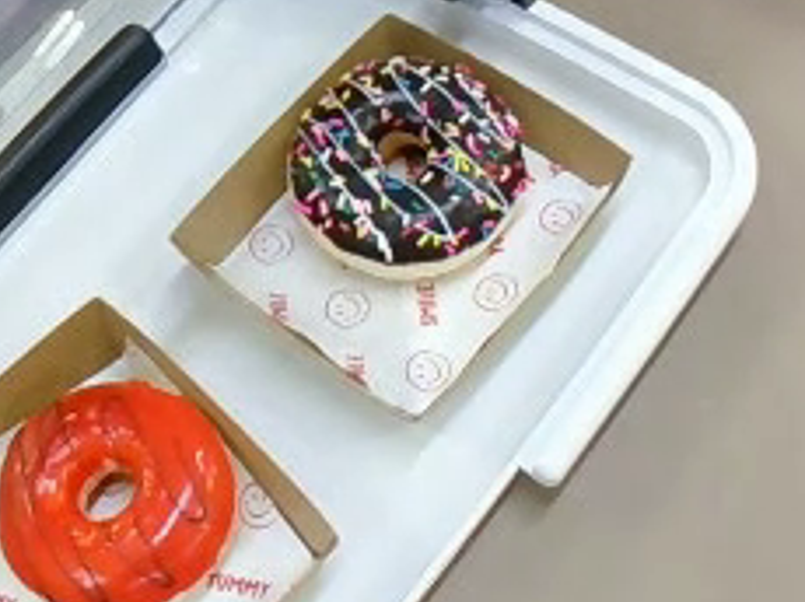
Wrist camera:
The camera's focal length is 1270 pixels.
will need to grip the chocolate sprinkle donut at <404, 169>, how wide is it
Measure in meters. 0.090 meters
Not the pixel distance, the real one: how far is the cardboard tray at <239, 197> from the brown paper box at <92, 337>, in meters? 0.084 meters
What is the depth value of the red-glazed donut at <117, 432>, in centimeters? 46.6 centimeters
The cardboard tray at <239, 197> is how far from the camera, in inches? 20.4 inches
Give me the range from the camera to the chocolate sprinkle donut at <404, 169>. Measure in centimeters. 49.7 centimeters
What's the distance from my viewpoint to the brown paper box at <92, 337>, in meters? 0.499 meters
